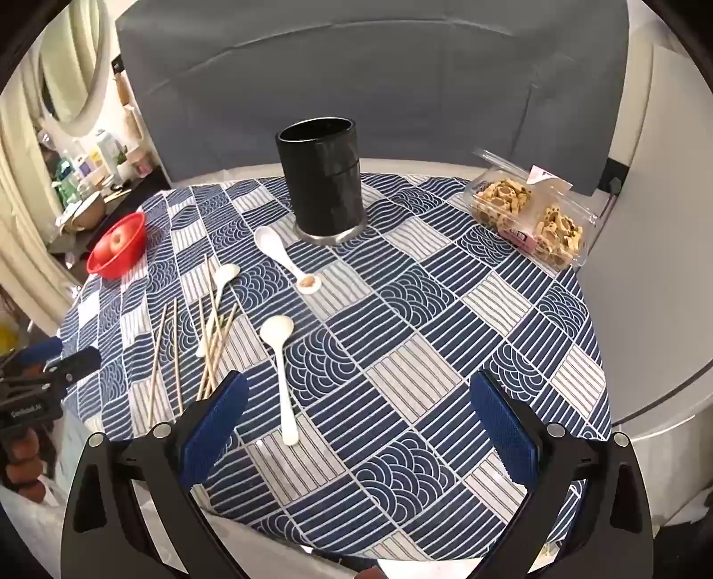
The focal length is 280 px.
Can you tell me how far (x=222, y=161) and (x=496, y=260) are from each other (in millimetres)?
671

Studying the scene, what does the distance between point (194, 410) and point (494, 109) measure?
1.949 feet

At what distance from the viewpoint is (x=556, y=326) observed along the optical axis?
28.1 cm

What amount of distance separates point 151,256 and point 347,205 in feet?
1.34

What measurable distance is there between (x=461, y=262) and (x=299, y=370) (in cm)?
25.3

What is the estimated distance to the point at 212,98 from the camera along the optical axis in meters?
0.44

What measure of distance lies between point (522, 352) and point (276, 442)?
283 millimetres

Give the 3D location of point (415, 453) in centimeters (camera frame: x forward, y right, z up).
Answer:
(22.1, 5.6, -14.6)

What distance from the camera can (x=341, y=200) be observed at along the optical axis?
1.150 feet

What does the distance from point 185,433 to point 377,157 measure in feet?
1.94

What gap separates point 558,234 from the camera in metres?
0.35

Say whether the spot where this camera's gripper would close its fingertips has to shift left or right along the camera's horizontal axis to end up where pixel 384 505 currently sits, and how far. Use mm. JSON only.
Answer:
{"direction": "right", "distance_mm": 25}

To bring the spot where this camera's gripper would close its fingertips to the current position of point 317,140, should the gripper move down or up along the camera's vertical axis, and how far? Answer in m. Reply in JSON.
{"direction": "up", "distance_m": 0.213}

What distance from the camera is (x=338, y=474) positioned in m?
0.21

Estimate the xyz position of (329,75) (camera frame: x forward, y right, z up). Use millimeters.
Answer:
(397, -51, 422)

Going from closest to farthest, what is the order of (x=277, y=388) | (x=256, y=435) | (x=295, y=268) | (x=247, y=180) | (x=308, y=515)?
(x=308, y=515) → (x=256, y=435) → (x=277, y=388) → (x=295, y=268) → (x=247, y=180)

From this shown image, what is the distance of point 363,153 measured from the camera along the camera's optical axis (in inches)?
21.12

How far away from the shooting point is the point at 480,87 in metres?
0.36

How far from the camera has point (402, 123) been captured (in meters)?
0.46

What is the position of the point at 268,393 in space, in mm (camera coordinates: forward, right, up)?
(268, -92, -104)

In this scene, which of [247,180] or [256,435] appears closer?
[256,435]

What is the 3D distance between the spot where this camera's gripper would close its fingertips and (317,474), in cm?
16.1

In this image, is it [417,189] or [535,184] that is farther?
[417,189]

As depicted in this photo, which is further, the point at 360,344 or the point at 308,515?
the point at 360,344

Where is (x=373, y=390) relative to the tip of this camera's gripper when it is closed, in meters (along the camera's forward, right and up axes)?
(0.135, 0.017, -0.058)

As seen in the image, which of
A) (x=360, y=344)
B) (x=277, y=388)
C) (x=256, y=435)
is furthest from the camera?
(x=360, y=344)

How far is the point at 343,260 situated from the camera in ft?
1.23
